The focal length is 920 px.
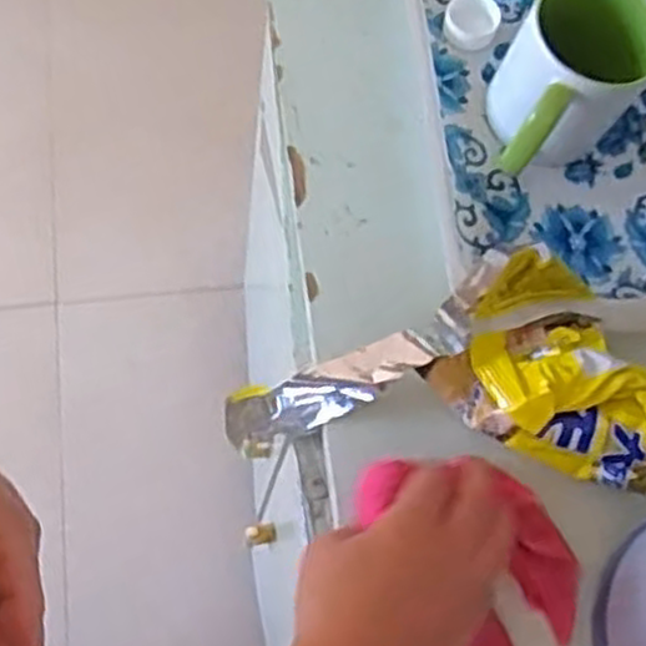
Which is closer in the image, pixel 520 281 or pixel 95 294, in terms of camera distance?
pixel 520 281

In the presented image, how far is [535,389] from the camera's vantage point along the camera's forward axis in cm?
50.9

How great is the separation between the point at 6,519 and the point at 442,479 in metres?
0.254

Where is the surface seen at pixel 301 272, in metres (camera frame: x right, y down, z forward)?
(-0.014, -0.032, 0.577)

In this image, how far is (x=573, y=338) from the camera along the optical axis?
20.65 inches

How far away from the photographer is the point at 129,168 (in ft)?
4.521

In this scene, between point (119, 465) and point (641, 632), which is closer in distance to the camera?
point (641, 632)

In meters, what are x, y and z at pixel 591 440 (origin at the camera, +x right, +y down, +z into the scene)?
(0.145, 0.063, 0.509)

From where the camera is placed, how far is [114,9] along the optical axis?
149.8 cm

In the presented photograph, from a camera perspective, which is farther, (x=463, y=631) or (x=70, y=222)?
(x=70, y=222)

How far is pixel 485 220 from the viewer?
588 millimetres

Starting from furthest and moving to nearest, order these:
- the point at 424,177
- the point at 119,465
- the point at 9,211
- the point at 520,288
the point at 9,211, the point at 119,465, the point at 424,177, the point at 520,288

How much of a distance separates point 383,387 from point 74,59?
44.64 inches

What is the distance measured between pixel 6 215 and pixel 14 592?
110.3 centimetres

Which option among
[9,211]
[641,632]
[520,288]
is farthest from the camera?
[9,211]

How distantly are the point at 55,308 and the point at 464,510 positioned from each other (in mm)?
872

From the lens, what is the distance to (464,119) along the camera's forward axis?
0.608m

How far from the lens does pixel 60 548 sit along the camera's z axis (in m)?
1.129

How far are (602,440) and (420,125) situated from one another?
0.729 ft

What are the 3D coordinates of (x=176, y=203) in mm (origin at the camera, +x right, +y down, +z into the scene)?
(-217, -177, 1346)

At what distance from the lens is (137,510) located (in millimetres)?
1154

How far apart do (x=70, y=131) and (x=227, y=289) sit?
39.7cm

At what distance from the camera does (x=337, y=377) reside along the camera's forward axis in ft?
1.706
